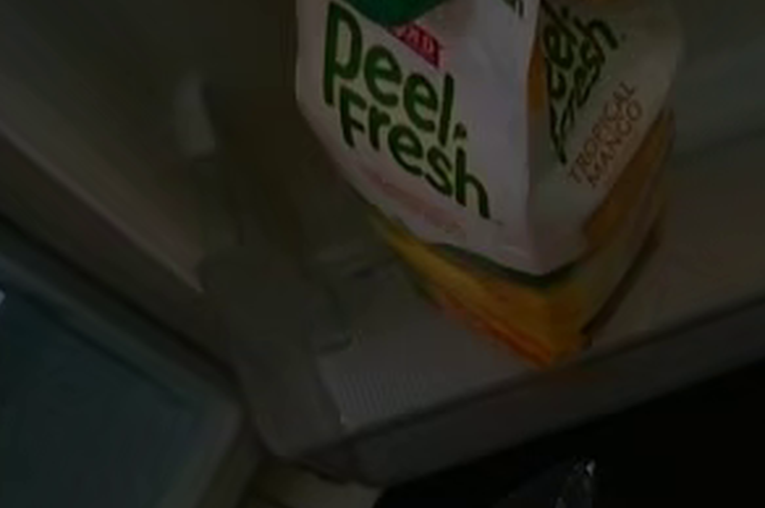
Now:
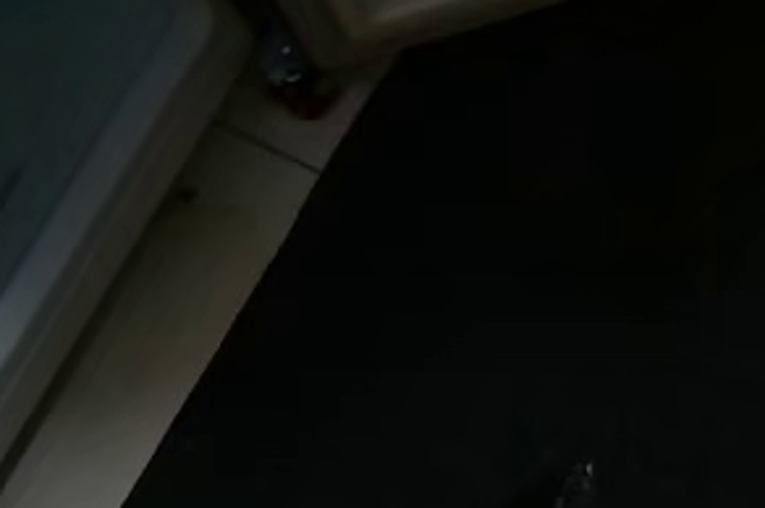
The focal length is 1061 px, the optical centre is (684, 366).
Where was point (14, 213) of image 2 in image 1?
out of view
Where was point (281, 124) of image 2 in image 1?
[313, 491]
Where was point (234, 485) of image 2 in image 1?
out of view
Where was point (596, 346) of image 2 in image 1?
out of view
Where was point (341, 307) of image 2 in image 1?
out of view
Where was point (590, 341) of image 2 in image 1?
out of view
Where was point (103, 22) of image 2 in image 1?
[135, 456]
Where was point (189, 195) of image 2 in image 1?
out of view
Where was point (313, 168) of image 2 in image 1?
out of view
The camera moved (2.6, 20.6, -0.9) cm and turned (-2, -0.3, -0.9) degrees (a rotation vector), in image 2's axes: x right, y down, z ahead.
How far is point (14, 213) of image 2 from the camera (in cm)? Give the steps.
Same point in image 1: out of view, so can't triangulate
Estimated depth ≈ 55.5 cm
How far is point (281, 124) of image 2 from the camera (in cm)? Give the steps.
Same point in image 1: (313, 491)
Lens distortion: small
With the camera's turn undone = (313, 491) rotated by (2, 0.3, 0.9) degrees = (319, 448)
Parallax in y = 448 - 124 = 324 px
Pixels from centre = 448 - 366 = 82 px
Depth = (focal length · move down - pixels from centre · move ahead) / parallax = (1061 · 20.6 - 82 · (-0.9)) / 324 = (21856.6 - (-73.8)) / 324 = 21930.4 / 324 = 67.7 cm
